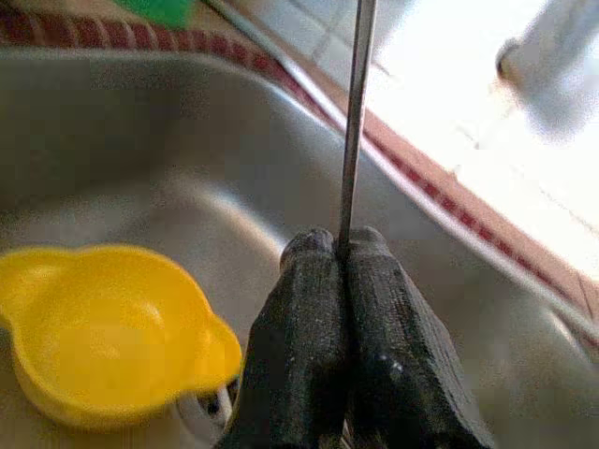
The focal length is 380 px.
Tell me the distance from the camera to the thin metal rod @ (355, 112).
(A) 7.2 cm
(B) 26.8 cm
(C) 51.6 cm
(D) 13.9 cm
=> (A) 7.2 cm
Tell me the distance from the camera to the yellow cup @ (113, 327).
(A) 23.9 cm
(B) 46.0 cm
=> (A) 23.9 cm
Tell me the distance from the camera to the spot at pixel (486, 151).
(A) 36.4 cm
(B) 122.1 cm
(C) 54.5 cm
(D) 81.6 cm
=> (A) 36.4 cm
